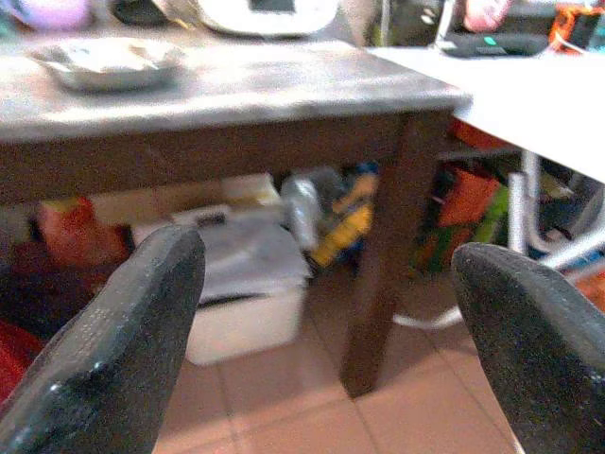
(1) Estimate the camera's range to point column 558, row 433.
Options: 25.8cm | 12.9cm | 6.5cm
Solution: 6.5cm
(2) Measure how much further back point column 384, row 93 is relative to point column 93, row 133.
Options: 29.2cm | 10.1cm | 17.2cm
Solution: 10.1cm
(3) I need to know: is point column 171, row 118 nearer the camera than point column 475, row 28 is?
Options: Yes | No
Solution: Yes
(4) What is the true 3D distance from point column 558, row 433 to point column 171, row 118?
Options: 6.3cm | 11.4cm | 36.8cm | 20.4cm
Solution: 36.8cm
(5) How far are point column 475, row 28 and point column 303, row 218 from each other?
Options: 56.9cm | 35.3cm
Solution: 56.9cm
(6) Distance from point column 384, row 93 to point column 93, row 133?
Options: 31.1cm | 14.6cm
Solution: 31.1cm
(7) Let me know the depth of point column 303, row 218.
Options: 147.6cm | 214.9cm | 101.3cm
Solution: 101.3cm
